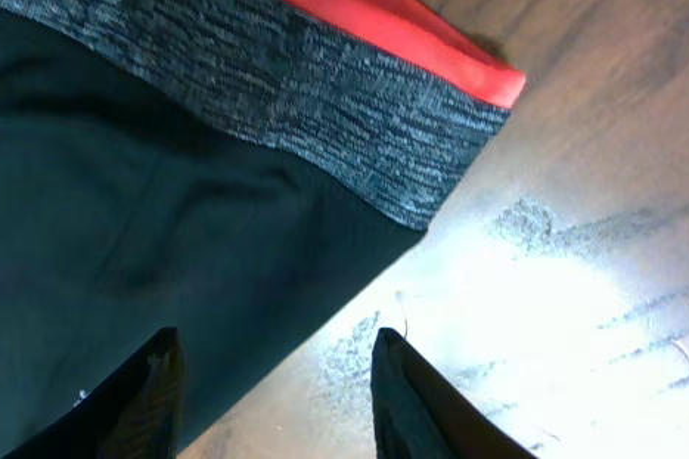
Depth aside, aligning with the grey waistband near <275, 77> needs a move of 1 mm to the left and 45 mm up.
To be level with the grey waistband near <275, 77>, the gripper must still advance 59 mm.
